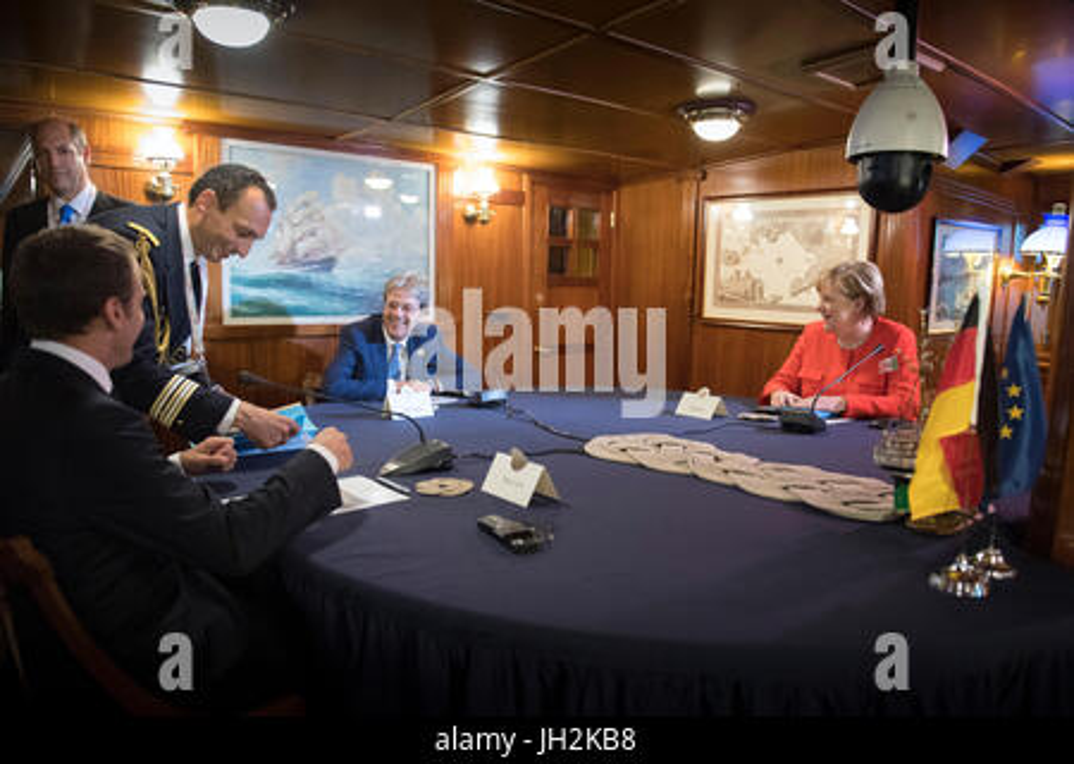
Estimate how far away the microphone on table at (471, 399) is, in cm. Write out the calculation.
Edges: (434, 398), (508, 398)
True size ≈ 30.5 cm
Apparent size = 508 - 434 = 74 px
Focal length ≈ 700 px
Depth = focal length · true size / apparent size = 700 · 30.5 / 74 = 288.5 cm
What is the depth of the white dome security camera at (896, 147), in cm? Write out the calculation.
Edges: (896, 67), (896, 214)
True size ≈ 37.1 cm
Apparent size = 214 - 67 = 147 px
Depth = focal length · true size / apparent size = 700 · 37.1 / 147 = 176.7 cm
